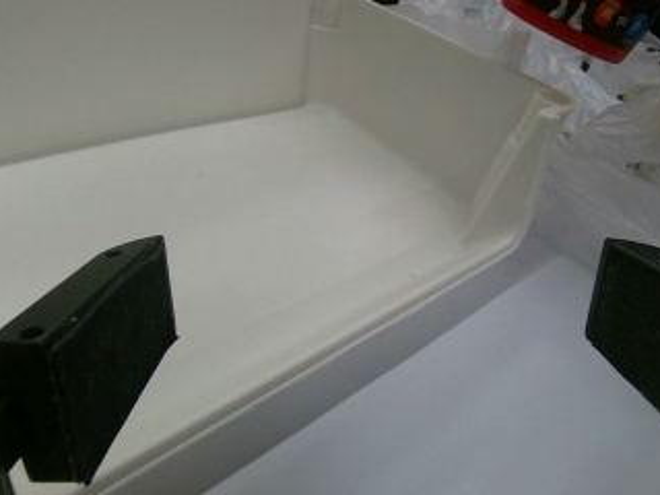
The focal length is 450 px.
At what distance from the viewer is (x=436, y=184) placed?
0.905 ft

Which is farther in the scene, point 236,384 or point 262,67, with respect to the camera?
point 262,67

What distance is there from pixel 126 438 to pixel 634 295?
0.147 meters

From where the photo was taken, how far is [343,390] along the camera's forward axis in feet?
0.560

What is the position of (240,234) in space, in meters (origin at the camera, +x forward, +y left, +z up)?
(0.223, 0.045, 0.007)

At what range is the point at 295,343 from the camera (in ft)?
0.597

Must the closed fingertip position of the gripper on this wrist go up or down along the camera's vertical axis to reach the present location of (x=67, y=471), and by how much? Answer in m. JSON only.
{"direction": "down", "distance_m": 0.025}

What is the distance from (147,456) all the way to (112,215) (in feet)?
0.441

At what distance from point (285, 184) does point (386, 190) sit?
0.198 ft

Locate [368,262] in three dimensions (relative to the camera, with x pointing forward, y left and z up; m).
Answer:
(0.222, -0.019, -0.008)

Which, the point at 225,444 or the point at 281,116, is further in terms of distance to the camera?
the point at 281,116

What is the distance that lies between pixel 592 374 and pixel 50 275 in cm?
23.5

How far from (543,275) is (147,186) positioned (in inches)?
8.50

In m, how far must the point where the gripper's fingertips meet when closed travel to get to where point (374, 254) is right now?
0.113

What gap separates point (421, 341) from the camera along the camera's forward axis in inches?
7.61

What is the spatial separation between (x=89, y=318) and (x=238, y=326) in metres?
0.120

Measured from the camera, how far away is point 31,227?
20.3 cm

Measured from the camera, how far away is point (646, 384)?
3.26 inches

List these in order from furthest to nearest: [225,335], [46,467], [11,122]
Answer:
[11,122]
[225,335]
[46,467]

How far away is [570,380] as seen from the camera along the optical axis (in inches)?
7.45

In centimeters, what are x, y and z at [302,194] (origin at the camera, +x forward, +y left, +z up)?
(25.4, 1.6, 3.0)

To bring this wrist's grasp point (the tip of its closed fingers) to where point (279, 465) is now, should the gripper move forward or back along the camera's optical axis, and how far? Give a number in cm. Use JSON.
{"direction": "forward", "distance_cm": 3.4}

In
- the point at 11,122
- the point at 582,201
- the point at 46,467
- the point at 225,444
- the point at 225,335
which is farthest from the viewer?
the point at 582,201

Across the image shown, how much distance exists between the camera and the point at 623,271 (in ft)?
0.283

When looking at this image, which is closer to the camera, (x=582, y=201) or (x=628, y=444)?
(x=628, y=444)

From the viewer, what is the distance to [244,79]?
297mm

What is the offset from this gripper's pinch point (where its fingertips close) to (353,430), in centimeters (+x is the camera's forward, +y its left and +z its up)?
(4.7, 0.2, -5.8)
